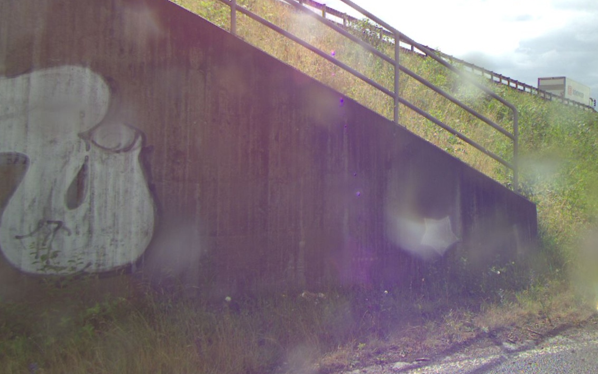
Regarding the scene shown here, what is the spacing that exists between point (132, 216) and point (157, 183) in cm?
38

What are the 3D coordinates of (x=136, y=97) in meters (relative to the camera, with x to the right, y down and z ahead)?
(-1.61, -0.86, 5.31)

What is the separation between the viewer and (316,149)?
6.04 meters

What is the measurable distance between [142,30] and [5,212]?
6.67 feet

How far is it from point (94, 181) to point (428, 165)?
3.82 m

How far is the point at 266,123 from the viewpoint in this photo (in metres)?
5.85

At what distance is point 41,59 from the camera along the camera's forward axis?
4.97 metres

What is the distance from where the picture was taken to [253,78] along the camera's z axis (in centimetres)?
578

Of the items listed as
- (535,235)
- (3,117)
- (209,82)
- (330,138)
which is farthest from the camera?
(535,235)

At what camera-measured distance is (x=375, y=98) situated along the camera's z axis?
9513mm

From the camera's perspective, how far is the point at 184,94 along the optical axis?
551 centimetres

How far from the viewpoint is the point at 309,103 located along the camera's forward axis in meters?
5.99

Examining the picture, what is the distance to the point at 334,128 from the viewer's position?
6.11 metres

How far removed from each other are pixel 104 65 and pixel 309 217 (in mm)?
2590

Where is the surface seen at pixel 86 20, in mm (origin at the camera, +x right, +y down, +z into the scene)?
(-2025, -1543, 5113)

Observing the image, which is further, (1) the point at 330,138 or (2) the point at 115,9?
(1) the point at 330,138

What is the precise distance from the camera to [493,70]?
105 feet

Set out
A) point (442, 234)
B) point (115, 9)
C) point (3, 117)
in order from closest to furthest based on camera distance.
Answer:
point (3, 117) < point (115, 9) < point (442, 234)

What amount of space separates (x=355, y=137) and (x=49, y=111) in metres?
3.20

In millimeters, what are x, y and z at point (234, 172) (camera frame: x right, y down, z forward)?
(-689, -154, 5749)

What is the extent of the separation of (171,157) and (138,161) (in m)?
0.31

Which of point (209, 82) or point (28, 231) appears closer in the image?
point (28, 231)

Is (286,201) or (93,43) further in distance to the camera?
(286,201)
